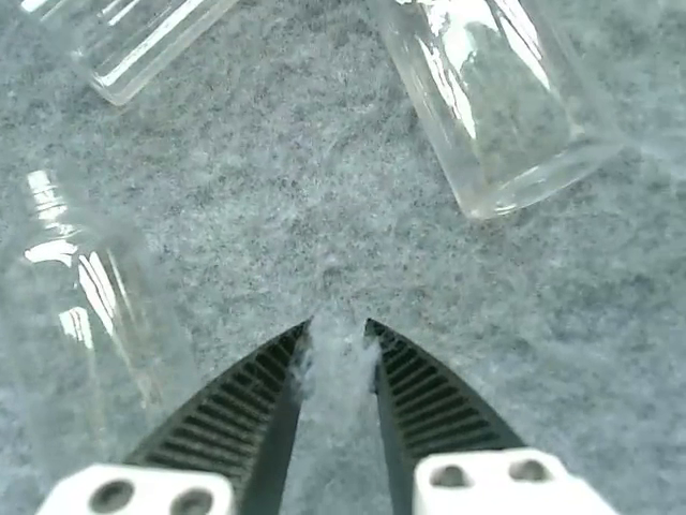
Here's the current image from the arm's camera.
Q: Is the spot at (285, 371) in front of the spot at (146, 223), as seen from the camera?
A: yes
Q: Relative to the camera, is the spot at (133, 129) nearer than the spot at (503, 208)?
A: no
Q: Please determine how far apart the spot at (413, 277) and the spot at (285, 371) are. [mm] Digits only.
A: 52
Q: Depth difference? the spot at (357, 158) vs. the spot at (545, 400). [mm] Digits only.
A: 21
